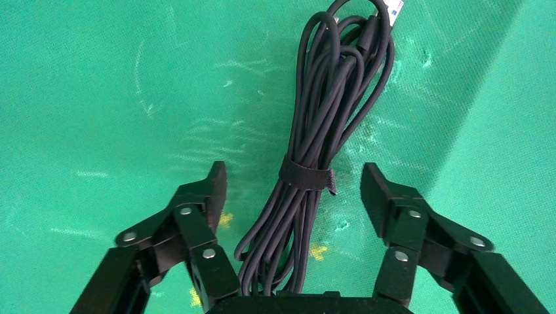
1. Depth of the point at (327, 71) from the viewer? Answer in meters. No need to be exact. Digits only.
0.14
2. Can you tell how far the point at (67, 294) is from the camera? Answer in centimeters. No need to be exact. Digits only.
20
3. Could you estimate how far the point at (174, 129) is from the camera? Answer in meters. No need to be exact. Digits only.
0.17
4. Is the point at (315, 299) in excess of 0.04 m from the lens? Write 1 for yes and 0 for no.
1
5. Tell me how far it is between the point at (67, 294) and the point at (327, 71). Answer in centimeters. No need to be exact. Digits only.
23
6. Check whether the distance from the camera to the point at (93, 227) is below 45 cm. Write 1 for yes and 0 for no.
1
